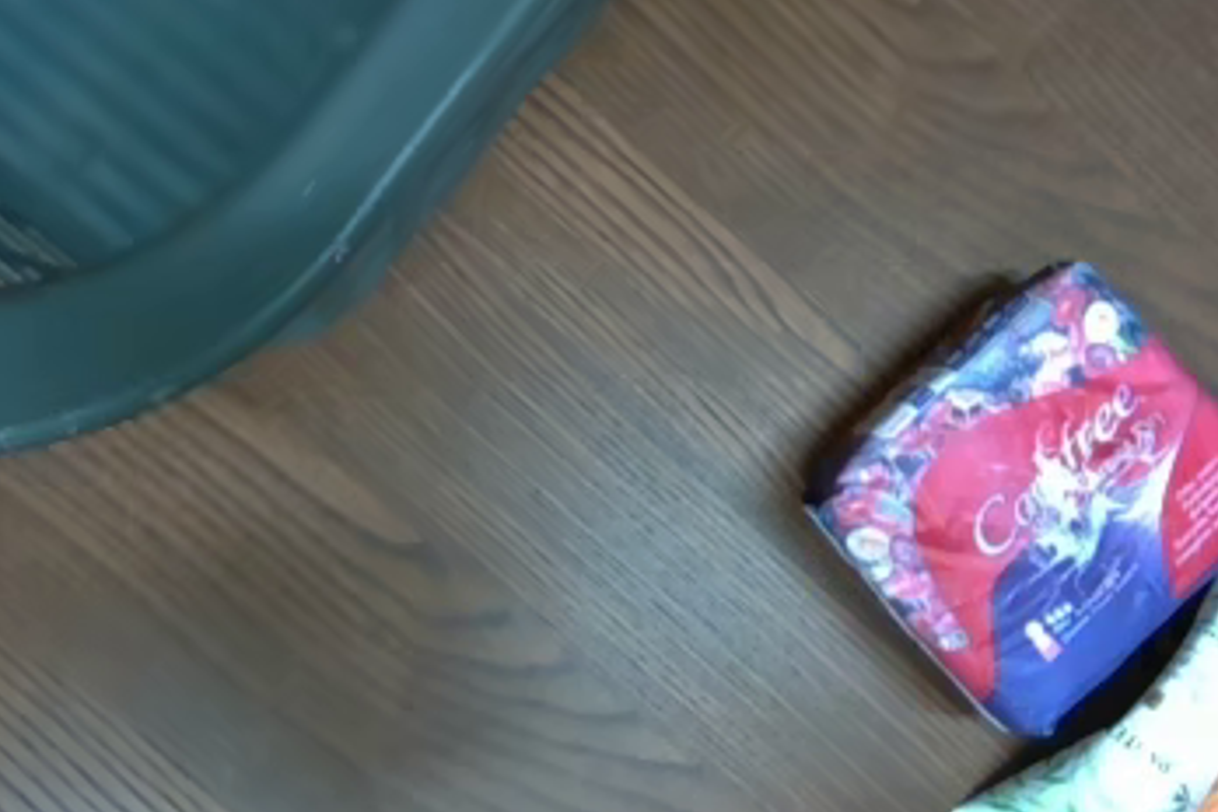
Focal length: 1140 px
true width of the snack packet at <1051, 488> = 5.1 in
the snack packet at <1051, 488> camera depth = 15.1 in
